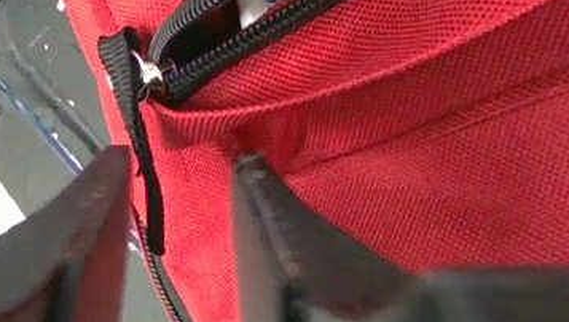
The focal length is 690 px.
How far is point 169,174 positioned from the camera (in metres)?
0.16

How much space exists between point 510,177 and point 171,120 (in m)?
0.07

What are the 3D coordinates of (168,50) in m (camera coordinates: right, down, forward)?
(-0.024, -0.023, 0.139)

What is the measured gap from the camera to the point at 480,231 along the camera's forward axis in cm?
14.6

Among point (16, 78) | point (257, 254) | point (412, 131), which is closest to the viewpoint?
point (257, 254)

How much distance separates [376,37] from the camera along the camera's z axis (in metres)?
0.12

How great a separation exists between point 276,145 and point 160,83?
0.03 meters

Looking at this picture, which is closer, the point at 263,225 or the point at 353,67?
the point at 263,225

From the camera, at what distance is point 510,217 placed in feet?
0.47

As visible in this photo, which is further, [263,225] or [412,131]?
[412,131]

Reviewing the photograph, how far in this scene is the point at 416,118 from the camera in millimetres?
146

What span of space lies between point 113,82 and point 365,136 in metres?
0.06

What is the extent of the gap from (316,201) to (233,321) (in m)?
0.04

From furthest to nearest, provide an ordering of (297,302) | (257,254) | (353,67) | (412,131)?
(412,131), (353,67), (257,254), (297,302)

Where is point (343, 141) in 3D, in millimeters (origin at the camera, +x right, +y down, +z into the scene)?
(13, -5, 155)

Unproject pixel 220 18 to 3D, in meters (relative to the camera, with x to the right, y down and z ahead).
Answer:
(-0.013, -0.028, 0.133)

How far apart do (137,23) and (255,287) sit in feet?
0.25

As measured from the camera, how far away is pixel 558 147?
138mm

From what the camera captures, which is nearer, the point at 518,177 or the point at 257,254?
the point at 257,254

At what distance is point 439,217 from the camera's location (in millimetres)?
149

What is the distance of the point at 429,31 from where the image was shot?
0.12 metres

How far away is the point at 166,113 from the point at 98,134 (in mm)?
164

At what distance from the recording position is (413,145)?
150mm
